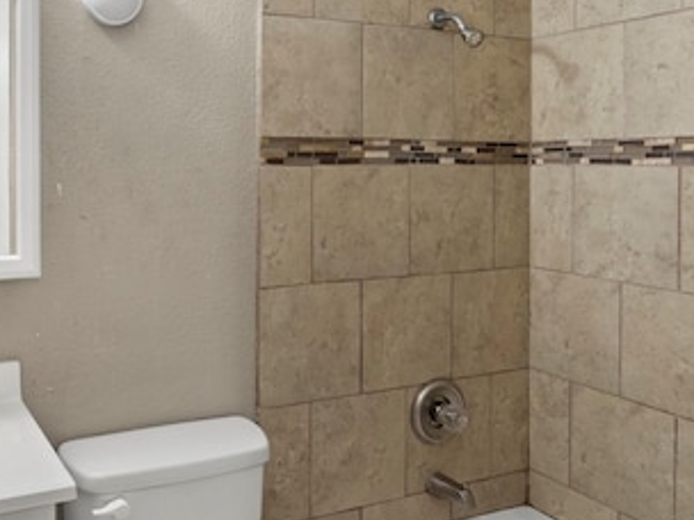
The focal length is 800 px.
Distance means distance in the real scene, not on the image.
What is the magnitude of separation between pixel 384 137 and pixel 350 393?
65cm

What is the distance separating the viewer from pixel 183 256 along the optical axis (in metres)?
1.84

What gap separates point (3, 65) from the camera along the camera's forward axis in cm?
154

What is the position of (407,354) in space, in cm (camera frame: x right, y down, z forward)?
(15, 24, 218)

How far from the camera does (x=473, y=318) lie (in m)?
2.29

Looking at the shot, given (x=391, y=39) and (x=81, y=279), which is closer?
(x=81, y=279)

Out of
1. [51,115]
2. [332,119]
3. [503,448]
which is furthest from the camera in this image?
[503,448]

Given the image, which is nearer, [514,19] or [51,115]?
[51,115]

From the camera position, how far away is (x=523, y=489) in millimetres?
2450

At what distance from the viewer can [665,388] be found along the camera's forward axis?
205cm

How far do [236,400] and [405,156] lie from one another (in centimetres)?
75

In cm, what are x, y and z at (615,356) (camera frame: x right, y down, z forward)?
(65, 23, 216)

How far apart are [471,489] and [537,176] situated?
88 cm

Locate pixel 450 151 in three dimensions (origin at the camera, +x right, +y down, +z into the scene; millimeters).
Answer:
(270, -294, 2190)

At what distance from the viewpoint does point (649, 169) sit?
2034mm

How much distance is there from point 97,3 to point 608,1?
1.28 meters

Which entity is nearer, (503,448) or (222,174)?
(222,174)

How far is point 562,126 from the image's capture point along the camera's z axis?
224 cm

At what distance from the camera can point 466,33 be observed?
203cm

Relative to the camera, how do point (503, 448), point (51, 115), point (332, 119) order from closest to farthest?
1. point (51, 115)
2. point (332, 119)
3. point (503, 448)

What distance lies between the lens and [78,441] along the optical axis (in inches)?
67.6

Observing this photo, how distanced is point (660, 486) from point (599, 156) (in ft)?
2.63

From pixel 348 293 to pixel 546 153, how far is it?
703mm
